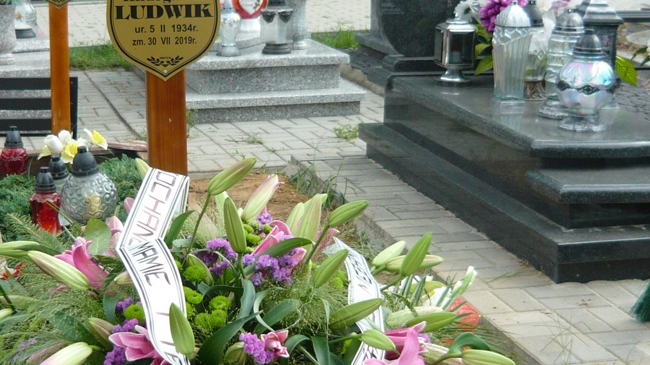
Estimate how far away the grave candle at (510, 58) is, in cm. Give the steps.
Opposite edges: (515, 1), (503, 102)
Physical size ≈ 39.2 cm
Size in pixels = √((515 − 503)² + (102 − 1)²) = 102 px
Focal length ≈ 1250 px
Depth = focal length × physical size / size in pixels = 1250 × 39.2 / 102 = 480.4 cm
